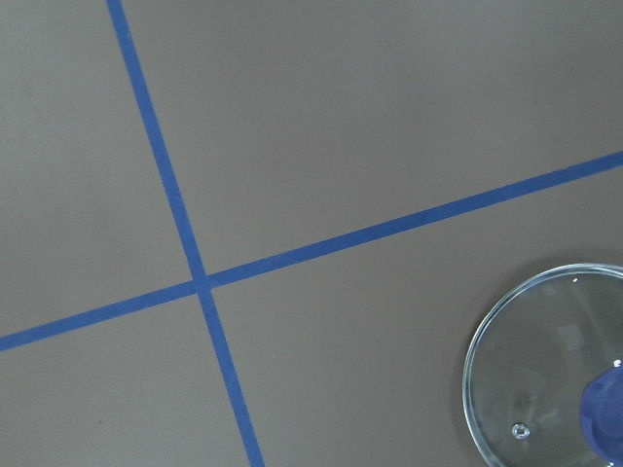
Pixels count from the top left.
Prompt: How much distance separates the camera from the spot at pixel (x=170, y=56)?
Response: Roughly 32.6 cm

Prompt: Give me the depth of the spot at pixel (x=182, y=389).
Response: Roughly 33.1 cm

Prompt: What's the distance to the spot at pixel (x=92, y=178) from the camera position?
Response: Roughly 32.8 cm

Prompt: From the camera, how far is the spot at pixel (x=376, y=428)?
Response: Roughly 32.9 cm

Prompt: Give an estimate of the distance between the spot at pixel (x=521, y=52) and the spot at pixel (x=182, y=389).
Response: Roughly 34.5 cm

